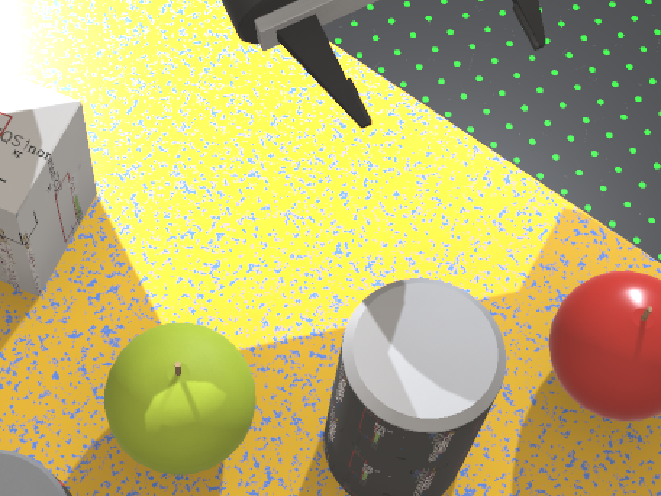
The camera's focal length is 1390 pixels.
Between the can seen at x=410, y=392 and point x=50, y=341, the nearer to the camera turns out to be the can seen at x=410, y=392.
Depth comparison of point x=45, y=21 and point x=576, y=197: the farther is point x=576, y=197.
Taking depth into account, the can seen at x=410, y=392 and point x=45, y=21 are 34cm apart.
The distance from the camera to point x=380, y=335 is 56cm.
Point x=655, y=247 sits 151cm from the camera.
